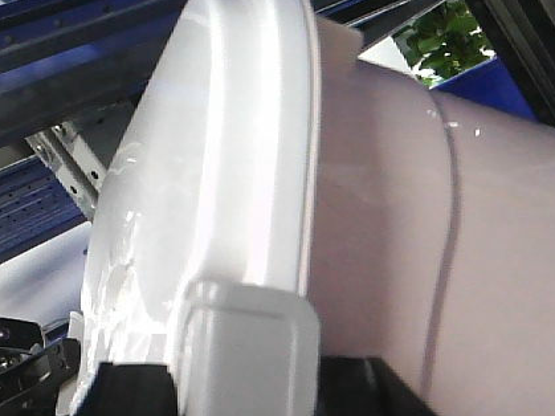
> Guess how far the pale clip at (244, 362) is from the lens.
89 mm
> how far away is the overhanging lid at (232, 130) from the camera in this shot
116 mm
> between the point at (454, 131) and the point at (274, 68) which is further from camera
the point at (454, 131)
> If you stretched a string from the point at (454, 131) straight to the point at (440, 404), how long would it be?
57 mm
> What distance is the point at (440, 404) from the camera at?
128 mm
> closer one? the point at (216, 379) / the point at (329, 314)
the point at (216, 379)
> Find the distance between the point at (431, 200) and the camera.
134 mm
